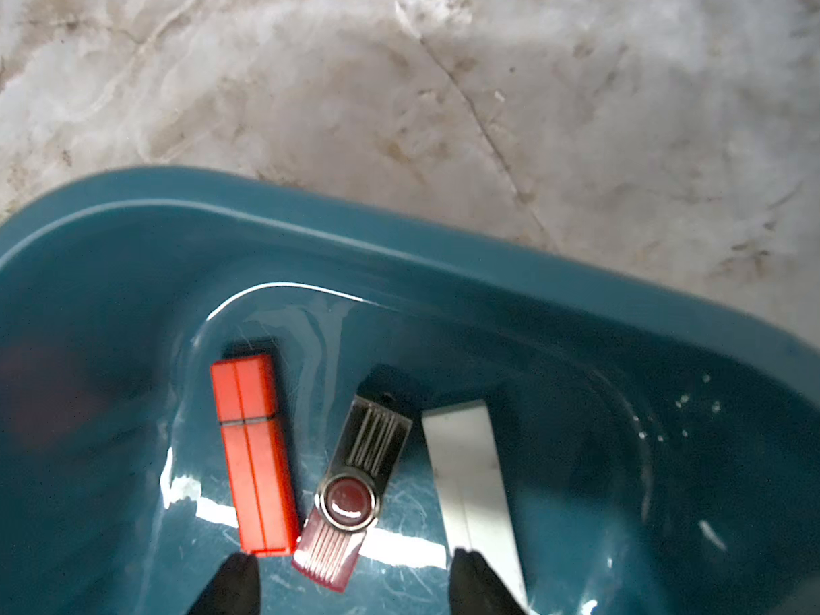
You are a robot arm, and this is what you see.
Could you work out how far sideways the hand must move to line up with the orange-red usb flash drive located at x=242, y=377, in inches? Answer in JSON. Count right as positive. -> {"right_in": -1.3}
Give me the range from the camera to the orange-red usb flash drive located at x=242, y=377. (Unit: inches) Answer in JSON. -> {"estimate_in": 5.0}
quick one: wrist camera frame, up or down for the fingers to point at the orange-red usb flash drive located at x=242, y=377
Answer in JSON. -> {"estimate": "up"}
